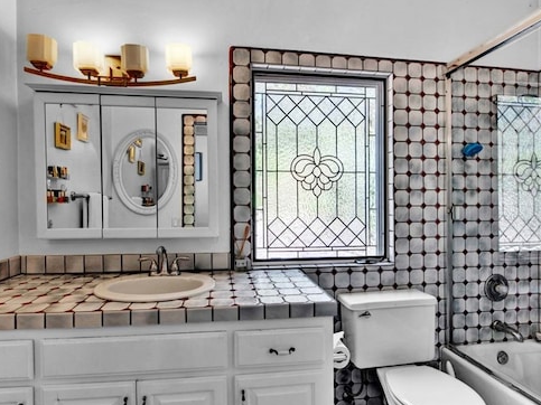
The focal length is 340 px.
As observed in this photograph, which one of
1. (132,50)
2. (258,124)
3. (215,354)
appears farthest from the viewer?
(258,124)

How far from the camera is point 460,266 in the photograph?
6.81ft

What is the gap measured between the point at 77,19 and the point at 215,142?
3.10 ft

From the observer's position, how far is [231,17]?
72.6 inches

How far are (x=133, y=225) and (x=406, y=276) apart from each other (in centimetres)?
155

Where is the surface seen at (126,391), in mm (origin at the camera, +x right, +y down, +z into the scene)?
(-513, 667, 1197)

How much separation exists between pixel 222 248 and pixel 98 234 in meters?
0.64

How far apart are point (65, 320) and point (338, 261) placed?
4.59ft

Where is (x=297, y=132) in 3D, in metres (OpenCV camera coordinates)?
(0.15, -0.40, 1.98)

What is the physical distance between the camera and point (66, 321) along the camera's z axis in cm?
115

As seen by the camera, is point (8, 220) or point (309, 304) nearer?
point (309, 304)

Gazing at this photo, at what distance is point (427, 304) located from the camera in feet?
5.98

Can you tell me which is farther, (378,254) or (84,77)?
(378,254)

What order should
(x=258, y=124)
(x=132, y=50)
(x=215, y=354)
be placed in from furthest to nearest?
(x=258, y=124)
(x=132, y=50)
(x=215, y=354)

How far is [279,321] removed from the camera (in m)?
1.30

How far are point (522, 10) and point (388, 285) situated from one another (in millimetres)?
1908

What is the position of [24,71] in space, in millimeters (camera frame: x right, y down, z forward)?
(-1217, -649, 1632)

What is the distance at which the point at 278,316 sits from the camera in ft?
4.22

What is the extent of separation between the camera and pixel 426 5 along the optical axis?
81.6 inches

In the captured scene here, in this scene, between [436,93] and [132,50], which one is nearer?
[132,50]

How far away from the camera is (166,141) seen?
1747 mm

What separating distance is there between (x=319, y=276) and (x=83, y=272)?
1.25 m

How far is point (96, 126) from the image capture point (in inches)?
66.2
